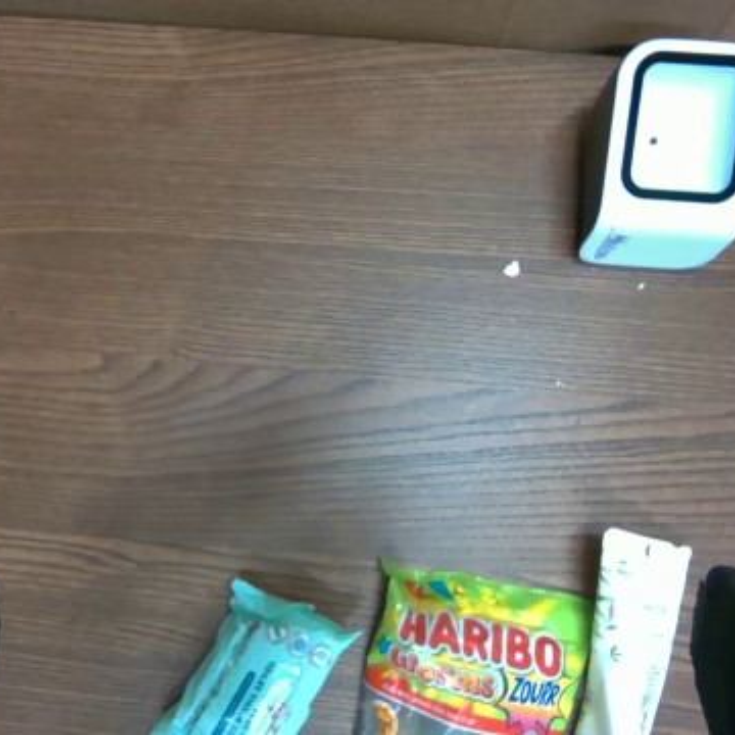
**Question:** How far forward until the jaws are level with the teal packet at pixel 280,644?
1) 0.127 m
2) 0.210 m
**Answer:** 2

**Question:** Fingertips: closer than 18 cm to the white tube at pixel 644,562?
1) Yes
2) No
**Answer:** 2

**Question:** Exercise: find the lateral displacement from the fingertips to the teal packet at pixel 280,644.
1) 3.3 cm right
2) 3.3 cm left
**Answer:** 2

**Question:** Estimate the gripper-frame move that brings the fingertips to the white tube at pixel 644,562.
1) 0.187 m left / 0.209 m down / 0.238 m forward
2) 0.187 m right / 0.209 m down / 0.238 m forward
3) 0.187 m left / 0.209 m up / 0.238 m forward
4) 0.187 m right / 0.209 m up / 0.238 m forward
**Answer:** 2

